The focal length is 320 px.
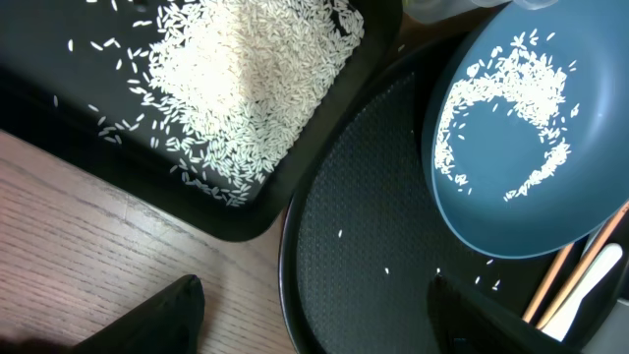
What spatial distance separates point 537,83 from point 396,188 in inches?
5.39

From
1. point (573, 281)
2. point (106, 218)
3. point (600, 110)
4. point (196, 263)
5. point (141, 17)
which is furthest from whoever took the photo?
point (573, 281)

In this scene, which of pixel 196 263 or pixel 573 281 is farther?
pixel 573 281

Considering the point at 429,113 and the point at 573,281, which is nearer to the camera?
the point at 429,113

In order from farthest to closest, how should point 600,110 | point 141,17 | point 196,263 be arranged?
point 600,110, point 196,263, point 141,17

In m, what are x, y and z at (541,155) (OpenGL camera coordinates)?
(0.195, 0.019, -0.275)

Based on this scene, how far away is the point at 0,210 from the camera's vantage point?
0.202 meters

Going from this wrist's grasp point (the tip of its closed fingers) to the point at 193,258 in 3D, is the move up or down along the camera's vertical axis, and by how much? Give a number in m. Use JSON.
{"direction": "down", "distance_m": 0.026}

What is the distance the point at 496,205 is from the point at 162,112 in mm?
278

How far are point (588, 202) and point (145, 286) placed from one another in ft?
1.185

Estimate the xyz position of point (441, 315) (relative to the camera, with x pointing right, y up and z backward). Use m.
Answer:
(0.036, -0.039, -0.091)

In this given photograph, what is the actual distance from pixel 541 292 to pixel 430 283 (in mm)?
126

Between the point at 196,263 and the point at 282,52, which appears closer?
the point at 282,52

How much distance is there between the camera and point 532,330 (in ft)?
0.197

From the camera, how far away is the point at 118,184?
0.602ft

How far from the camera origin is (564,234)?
0.853 ft

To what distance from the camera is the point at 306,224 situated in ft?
0.808

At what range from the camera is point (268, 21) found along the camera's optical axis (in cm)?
21.0

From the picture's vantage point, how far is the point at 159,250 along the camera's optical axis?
9.09 inches

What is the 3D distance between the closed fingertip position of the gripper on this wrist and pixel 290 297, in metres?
0.166

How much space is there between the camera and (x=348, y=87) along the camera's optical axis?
226 mm

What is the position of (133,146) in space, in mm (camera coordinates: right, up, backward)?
(-121, 21, -209)

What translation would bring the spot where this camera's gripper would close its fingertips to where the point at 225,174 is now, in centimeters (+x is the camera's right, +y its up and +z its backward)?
(-6.3, 3.6, -13.1)

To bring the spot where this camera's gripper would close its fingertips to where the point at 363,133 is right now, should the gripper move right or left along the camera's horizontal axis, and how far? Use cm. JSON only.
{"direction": "right", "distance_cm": 3.6}

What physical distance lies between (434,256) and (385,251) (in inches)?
1.94

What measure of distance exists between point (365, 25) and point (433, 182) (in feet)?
0.394

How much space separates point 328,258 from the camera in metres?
0.258
